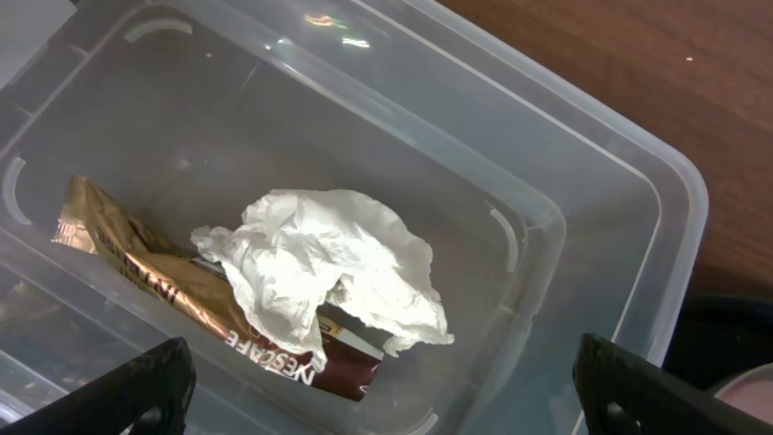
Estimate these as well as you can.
(1) If we only count the gripper's forward direction, how far is the brown wrapper from the fingertips? (Unit: mm)
Solution: 94 millimetres
(2) Give the lateral move that would center the gripper on the brown wrapper. (Unit: mm)
Solution: left by 137 millimetres
